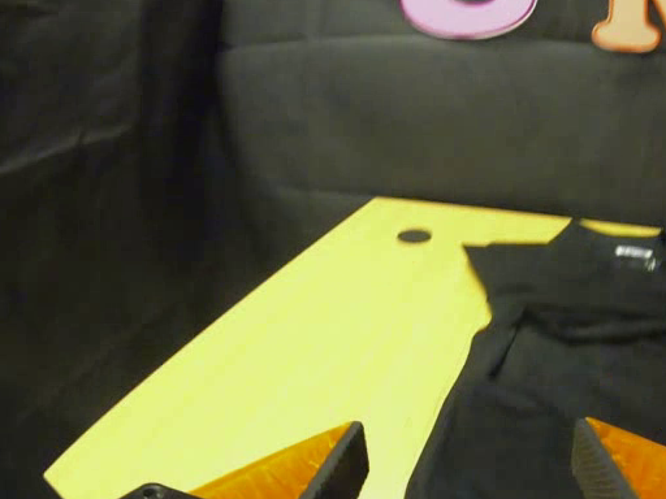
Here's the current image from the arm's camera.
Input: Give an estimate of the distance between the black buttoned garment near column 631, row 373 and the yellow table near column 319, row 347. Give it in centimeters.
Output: 29.2 cm
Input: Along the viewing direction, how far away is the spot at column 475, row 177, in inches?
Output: 28.8 in
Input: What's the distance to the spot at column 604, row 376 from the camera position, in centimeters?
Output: 27.5 cm
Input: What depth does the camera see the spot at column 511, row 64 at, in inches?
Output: 23.8 in
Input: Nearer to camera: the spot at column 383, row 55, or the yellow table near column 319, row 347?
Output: The yellow table near column 319, row 347
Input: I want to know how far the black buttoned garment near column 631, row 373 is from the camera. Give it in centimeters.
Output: 26.6 cm
